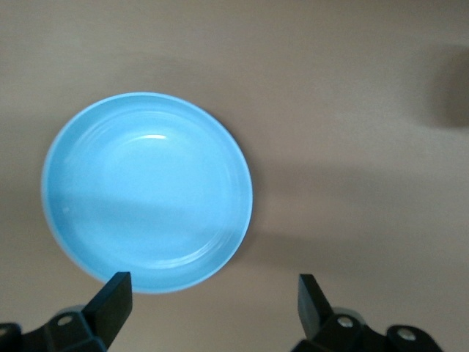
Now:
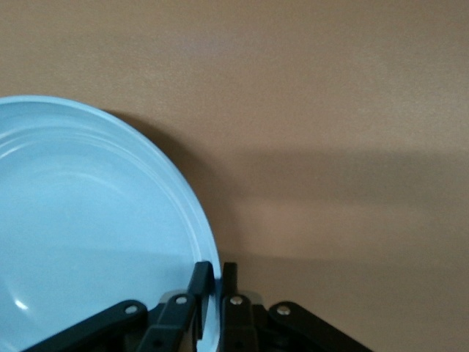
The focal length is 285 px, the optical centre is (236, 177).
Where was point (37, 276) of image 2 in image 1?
[114, 198]
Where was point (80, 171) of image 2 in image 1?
[152, 135]
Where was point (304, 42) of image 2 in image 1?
[288, 73]
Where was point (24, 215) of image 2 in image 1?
[113, 159]
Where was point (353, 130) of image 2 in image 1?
[311, 125]
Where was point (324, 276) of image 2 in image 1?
[288, 209]
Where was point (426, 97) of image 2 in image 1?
[352, 110]
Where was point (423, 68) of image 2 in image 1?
[351, 95]
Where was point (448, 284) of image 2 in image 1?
[357, 219]
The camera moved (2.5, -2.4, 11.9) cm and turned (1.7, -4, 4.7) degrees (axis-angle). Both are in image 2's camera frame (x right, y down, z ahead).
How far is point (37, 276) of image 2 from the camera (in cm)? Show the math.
Same point in image 1: (114, 198)
Lens distortion: small
Without the rotation = (114, 198) rotated by (-1.7, 4, -4.7) degrees = (139, 215)
Disparity in x = 139 − 37 = 102 px
Pixels from centre = 139 − 236 = -97 px
Depth = (focal length × move right − pixels from centre × move ahead) / disparity = (285 × 2.5 − (-97) × 11.9) / 102 = (712.5 − (-1154.3)) / 102 = 1866.8 / 102 = 18.3 cm
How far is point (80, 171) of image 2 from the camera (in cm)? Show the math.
Same point in image 1: (152, 135)
Lens distortion: small
Without the rotation = (152, 135) rotated by (-1.7, 4, -4.7) degrees = (171, 150)
Disparity in x = 171 − 80 = 91 px
Pixels from centre = 171 − 236 = -65 px
Depth = (focal length × move right − pixels from centre × move ahead) / disparity = (285 × 2.5 − (-65) × 11.9) / 91 = (712.5 − (-773.5)) / 91 = 1486 / 91 = 16.3 cm
